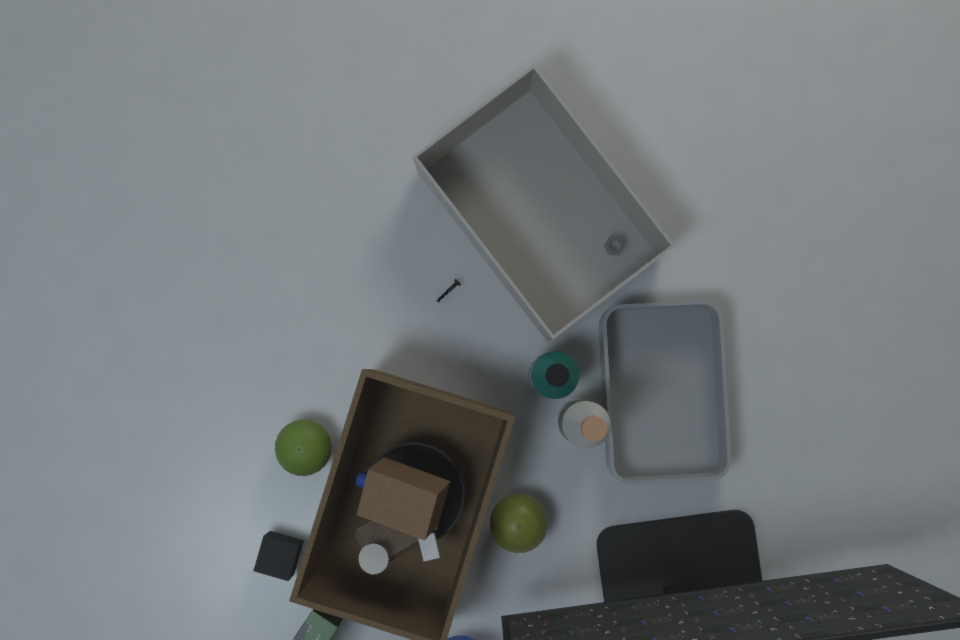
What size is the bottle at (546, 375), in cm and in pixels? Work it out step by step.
Physical size: about 6.5 cm
Endpoints: (528, 375), (578, 375)
Size in the image = 578 - 528 = 50 px
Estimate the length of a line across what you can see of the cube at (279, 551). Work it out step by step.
Physical size: about 5.7 cm
Endpoints: (272, 576), (284, 535)
Size in the image = sqrt((284 - 272)^2 + (576 - 535)^2) = 43 px
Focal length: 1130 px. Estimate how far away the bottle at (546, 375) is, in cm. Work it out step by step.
Distance = focal length * physical size / size in the image = 1130 * 6.5 / 50 = 146.9 cm
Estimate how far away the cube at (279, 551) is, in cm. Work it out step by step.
Distance = focal length * physical size / size in the image = 1130 * 5.7 / 43 = 149.8 cm
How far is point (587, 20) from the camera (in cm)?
160.6
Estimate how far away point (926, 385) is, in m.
1.582
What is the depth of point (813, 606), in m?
1.294
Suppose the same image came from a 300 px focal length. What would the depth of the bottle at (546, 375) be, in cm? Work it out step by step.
Distance = focal length * physical size / size in the image = 300 * 6.5 / 50 = 39.0 cm
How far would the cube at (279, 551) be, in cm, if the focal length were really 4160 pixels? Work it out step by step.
Distance = focal length * physical size / size in the image = 4160 * 5.7 / 43 = 551.4 cm
